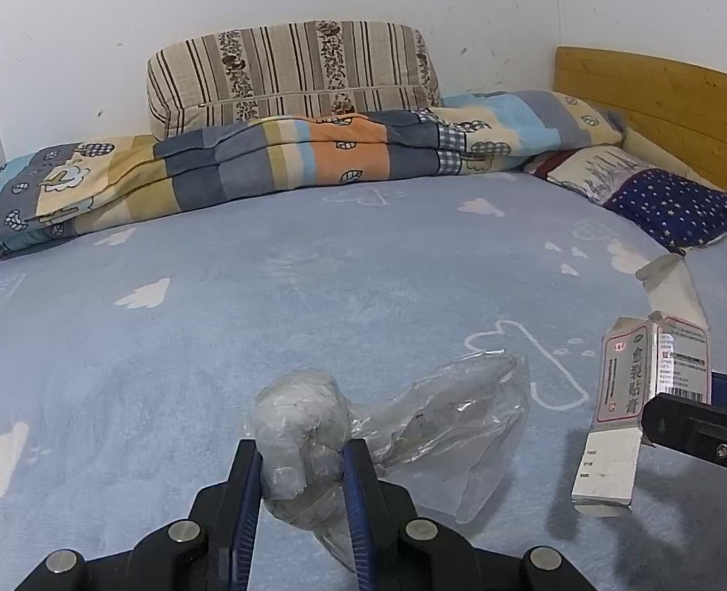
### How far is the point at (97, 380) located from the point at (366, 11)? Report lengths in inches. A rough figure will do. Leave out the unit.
48

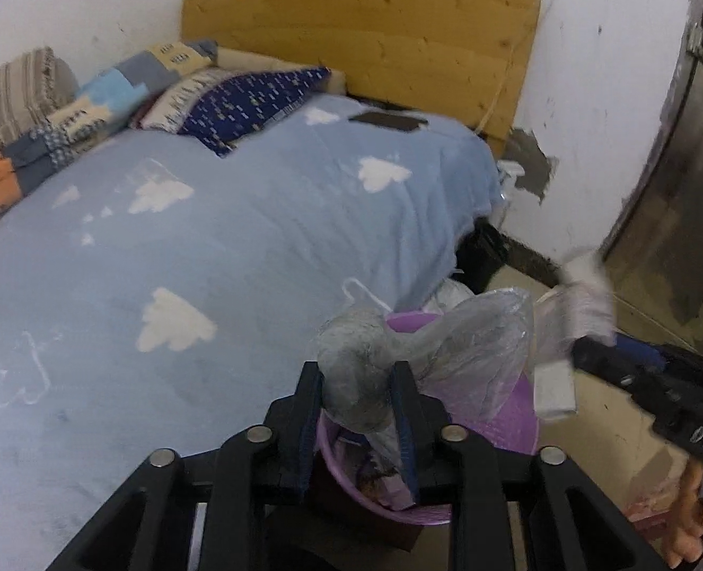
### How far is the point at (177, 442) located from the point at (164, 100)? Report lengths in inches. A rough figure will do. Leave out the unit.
36

